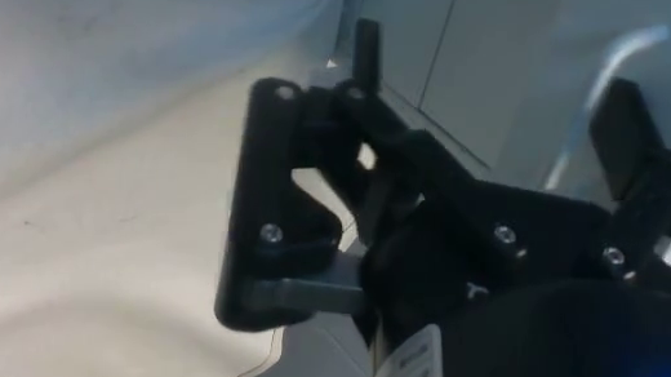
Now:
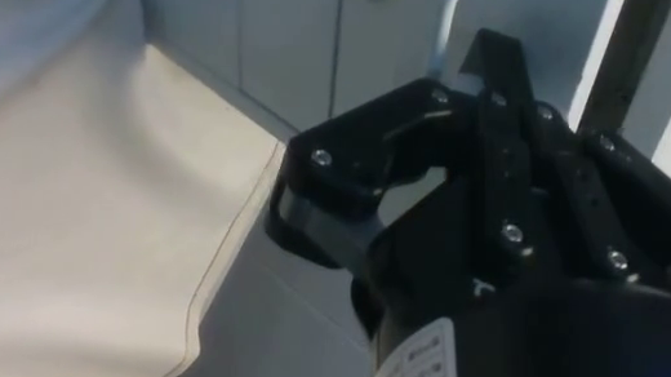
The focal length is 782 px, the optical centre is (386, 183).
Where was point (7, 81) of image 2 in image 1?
[224, 67]
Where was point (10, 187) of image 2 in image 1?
[193, 162]
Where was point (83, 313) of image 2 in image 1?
[203, 294]
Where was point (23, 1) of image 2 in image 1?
[258, 1]
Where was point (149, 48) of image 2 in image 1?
[331, 62]
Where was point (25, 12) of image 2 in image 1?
[256, 10]
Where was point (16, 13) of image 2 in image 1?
[249, 9]
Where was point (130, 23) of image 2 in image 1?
[327, 37]
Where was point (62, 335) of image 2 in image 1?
[181, 311]
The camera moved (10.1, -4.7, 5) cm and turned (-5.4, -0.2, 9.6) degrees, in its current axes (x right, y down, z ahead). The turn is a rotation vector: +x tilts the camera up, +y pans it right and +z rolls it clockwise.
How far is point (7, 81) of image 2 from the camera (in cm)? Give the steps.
In image 1: (224, 67)
Lens distortion: small
With the camera's turn undone = (224, 67) rotated by (5.4, 0.2, -9.6) degrees = (201, 20)
Disparity in x = 201 - 7 = 194 px
Pixels from centre = 201 - 386 = -185 px
Depth = (focal length × move right - pixels from centre × move ahead) / disparity = (782 × 10.1 - (-185) × 5) / 194 = (7898.2 - (-925)) / 194 = 8823.2 / 194 = 45.5 cm
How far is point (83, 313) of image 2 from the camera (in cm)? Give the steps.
In image 1: (203, 294)
Lens distortion: small
With the camera's turn undone = (203, 294) rotated by (5.4, 0.2, -9.6) degrees = (222, 248)
Disparity in x = 222 - 83 = 139 px
Pixels from centre = 222 - 386 = -164 px
Depth = (focal length × move right - pixels from centre × move ahead) / disparity = (782 × 10.1 - (-164) × 5) / 139 = (7898.2 - (-820)) / 139 = 8718.2 / 139 = 62.7 cm
